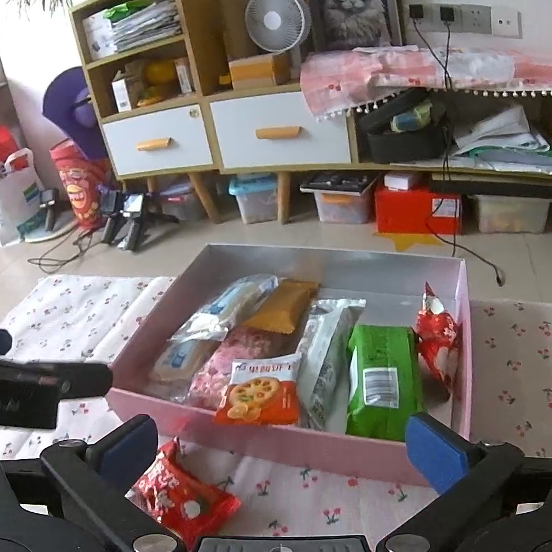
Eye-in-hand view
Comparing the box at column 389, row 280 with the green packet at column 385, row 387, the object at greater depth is the box.
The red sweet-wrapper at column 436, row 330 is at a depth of 30.4 cm.
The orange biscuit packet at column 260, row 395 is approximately 4.5 cm in width.
